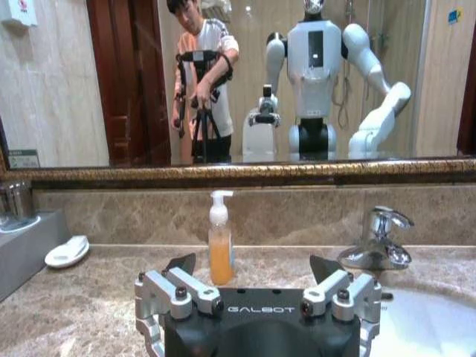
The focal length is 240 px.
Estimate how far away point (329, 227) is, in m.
0.603
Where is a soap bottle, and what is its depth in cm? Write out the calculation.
Position in the image: (220, 248)
Edges: (208, 238), (230, 237)
Size in the image = sqrt((230 - 208)^2 + (238 - 237)^2) = 22 px
Real size: about 4.8 cm
Depth = focal length * real size / size in the image = 240 * 4.8 / 22 = 52.4 cm
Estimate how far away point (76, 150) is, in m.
1.036
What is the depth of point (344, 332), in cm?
10.9
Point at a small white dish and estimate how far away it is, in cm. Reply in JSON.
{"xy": [67, 254], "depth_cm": 59.7}
